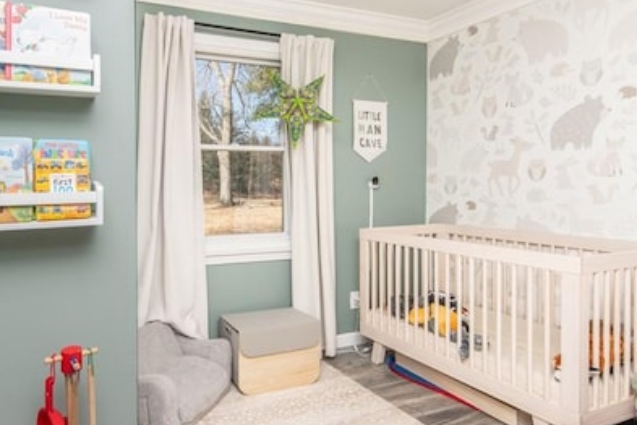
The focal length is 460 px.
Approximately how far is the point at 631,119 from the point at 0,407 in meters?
2.99

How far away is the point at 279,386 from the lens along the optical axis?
8.58 ft

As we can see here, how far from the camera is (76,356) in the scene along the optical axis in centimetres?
108

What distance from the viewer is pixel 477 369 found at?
7.80 ft

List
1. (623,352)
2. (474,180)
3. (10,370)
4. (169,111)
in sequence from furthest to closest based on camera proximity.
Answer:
(474,180)
(169,111)
(623,352)
(10,370)

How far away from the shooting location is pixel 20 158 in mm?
1061

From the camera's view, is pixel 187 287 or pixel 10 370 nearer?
pixel 10 370

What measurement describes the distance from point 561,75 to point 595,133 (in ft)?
1.34

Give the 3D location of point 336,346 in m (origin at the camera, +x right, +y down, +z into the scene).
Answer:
(0.11, 0.96, 3.29)

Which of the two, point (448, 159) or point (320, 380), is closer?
point (320, 380)

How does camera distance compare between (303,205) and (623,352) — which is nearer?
(623,352)

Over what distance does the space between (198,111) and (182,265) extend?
0.99m

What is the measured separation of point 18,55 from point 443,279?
262 centimetres

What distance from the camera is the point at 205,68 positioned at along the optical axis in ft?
9.85

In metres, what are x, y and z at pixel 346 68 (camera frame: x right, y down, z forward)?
(0.18, -1.02, 3.35)

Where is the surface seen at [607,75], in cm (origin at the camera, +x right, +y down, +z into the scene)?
(151, -73, 266)

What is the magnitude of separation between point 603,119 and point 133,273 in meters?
2.57

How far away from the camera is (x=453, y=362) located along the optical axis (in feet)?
8.19

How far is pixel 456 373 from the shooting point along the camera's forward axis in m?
2.47

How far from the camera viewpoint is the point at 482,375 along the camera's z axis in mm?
2338

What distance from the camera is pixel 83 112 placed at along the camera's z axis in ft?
3.90

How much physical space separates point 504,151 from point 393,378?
1.63 meters

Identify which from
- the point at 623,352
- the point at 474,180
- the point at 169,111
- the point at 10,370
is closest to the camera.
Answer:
the point at 10,370
